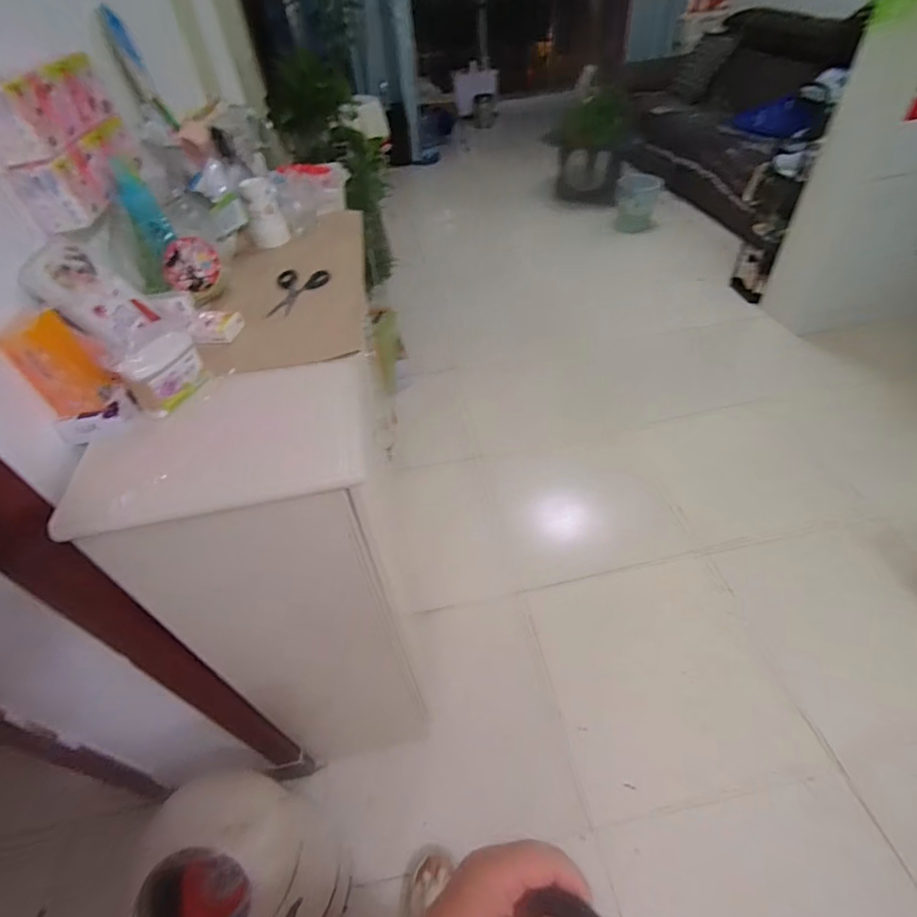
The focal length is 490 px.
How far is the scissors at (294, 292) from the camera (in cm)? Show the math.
Opposite edges: (266, 317), (327, 270)
Real size across the view ≈ 13.0 cm
Size in the image = √((327 − 266)² + (317 − 270)²) = 77 px
Distance = focal length × real size / size in the image = 490 × 13.0 / 77 = 82.7 cm
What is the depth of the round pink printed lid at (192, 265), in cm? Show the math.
Opposite edges: (162, 265), (222, 265)
Real size across the view ≈ 9.1 cm
Size in the image = 222 − 162 = 60 px
Distance = focal length × real size / size in the image = 490 × 9.1 / 60 = 74.3 cm
